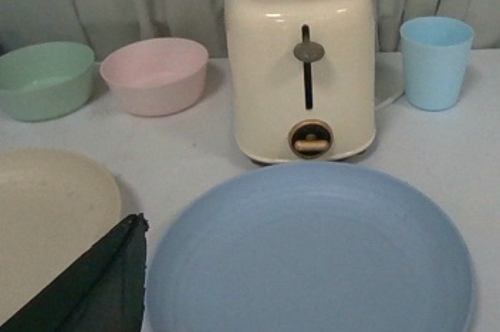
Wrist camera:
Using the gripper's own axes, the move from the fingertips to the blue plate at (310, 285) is 1 cm to the left, 26 cm down and 21 cm forward.
